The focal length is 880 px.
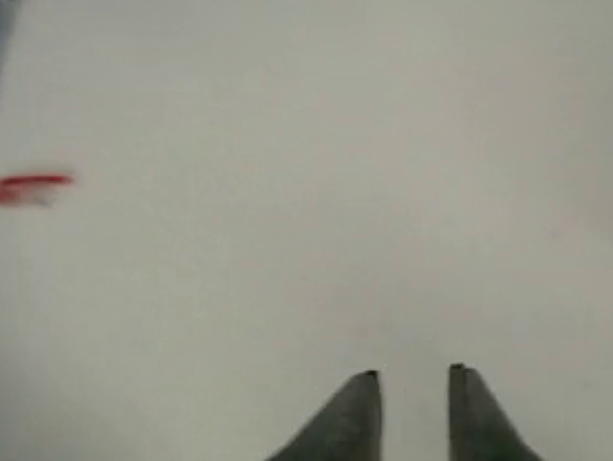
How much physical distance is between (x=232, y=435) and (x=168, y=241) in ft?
0.275

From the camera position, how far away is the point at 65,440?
395 millimetres

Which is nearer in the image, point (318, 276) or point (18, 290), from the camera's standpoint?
point (318, 276)

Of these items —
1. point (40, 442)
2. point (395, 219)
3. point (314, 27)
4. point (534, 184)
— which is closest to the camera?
point (534, 184)

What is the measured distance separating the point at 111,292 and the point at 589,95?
8.59 inches

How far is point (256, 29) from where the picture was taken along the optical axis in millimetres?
352

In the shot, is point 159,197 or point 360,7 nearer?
point 360,7

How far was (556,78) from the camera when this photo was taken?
27.7cm

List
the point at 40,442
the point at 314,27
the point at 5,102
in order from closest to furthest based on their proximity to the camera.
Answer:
the point at 314,27 → the point at 40,442 → the point at 5,102

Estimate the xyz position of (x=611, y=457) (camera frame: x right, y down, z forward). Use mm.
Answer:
(93, 70, 254)

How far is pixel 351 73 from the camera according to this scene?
12.76 inches

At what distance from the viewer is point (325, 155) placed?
1.074ft

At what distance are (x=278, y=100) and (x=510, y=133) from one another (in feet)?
0.321

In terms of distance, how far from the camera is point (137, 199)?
382 mm

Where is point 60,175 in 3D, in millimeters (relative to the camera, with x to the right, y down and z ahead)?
(-107, -24, 411)

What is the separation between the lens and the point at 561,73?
27.6 centimetres

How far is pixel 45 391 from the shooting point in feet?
1.327

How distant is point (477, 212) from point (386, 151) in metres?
0.043

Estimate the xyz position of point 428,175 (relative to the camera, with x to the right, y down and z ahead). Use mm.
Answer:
(43, -19, 301)

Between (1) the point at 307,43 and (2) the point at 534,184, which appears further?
(1) the point at 307,43

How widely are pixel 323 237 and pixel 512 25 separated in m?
0.101

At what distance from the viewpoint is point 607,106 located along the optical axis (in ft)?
0.872

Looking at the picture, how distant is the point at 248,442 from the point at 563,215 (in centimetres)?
14.9
